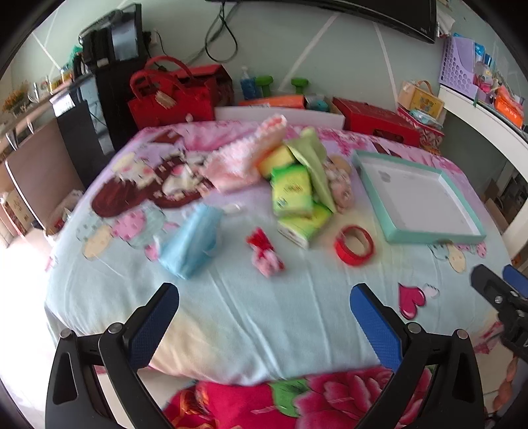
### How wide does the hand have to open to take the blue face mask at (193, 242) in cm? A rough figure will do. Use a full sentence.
The blue face mask at (193, 242) is roughly 5 centimeters across.

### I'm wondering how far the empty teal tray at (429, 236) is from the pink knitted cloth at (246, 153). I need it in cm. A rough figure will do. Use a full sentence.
The distance separating the pink knitted cloth at (246, 153) and the empty teal tray at (429, 236) is roughly 30 centimeters.

